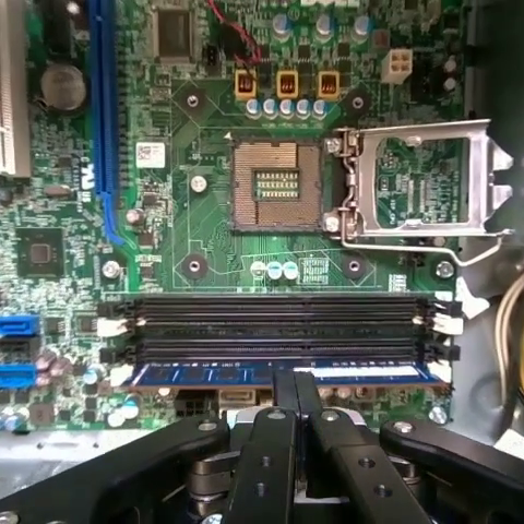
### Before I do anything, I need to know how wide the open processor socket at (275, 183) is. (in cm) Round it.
4 cm

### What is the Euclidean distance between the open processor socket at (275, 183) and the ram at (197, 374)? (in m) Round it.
0.09 m

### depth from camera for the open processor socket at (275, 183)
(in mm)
199 mm

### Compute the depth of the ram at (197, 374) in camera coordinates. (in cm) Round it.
19 cm

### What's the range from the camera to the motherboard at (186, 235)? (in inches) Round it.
8 in

